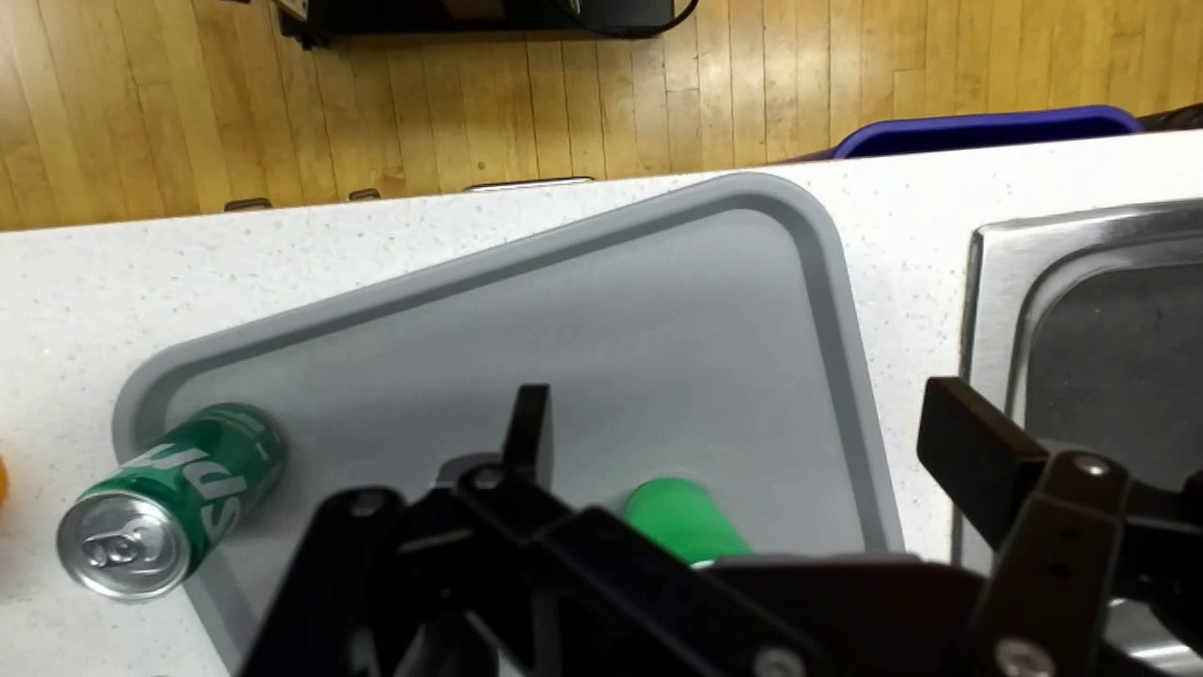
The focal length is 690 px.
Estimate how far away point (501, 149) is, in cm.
120.1
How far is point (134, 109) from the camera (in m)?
1.134
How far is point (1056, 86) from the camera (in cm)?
126.7
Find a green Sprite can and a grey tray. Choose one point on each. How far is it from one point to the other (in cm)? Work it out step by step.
Green Sprite can: pixel (144, 525), depth: about 29.0 cm
Grey tray: pixel (670, 308), depth: about 39.6 cm
Offset in the image plane: about 25.1 cm
Depth offset = 39.6 - 29.0 = 10.6 cm
Total distance = sqrt(offset in the image plane^2 + depth offset^2) = sqrt(25.1^2 + 10.6^2) = 27.2 cm
